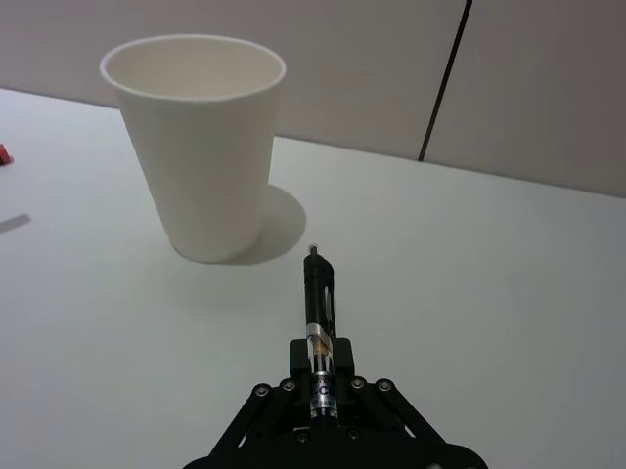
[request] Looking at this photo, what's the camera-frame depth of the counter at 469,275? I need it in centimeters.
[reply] roughly 26.4 cm
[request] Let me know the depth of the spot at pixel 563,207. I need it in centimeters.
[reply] roughly 32.3 cm
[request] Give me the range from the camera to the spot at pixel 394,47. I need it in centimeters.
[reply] roughly 30.4 cm
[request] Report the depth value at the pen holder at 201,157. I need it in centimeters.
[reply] roughly 18.6 cm
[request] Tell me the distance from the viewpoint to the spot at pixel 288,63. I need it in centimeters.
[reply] roughly 33.1 cm
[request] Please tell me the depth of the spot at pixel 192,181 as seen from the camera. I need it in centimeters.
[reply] roughly 19.9 cm
